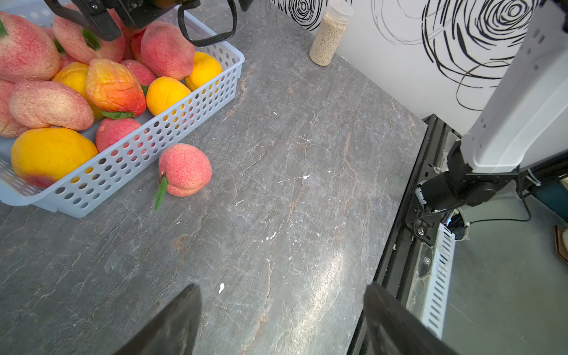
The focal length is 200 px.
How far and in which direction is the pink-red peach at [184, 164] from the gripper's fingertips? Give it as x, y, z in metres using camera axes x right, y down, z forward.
(-0.127, -0.068, 0.163)
